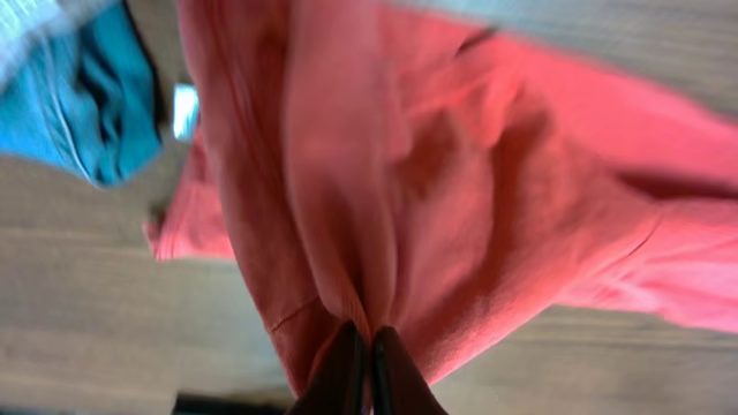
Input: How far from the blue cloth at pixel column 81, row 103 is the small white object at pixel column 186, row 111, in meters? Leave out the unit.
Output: 0.048
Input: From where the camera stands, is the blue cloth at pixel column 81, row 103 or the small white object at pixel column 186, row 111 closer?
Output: blue cloth
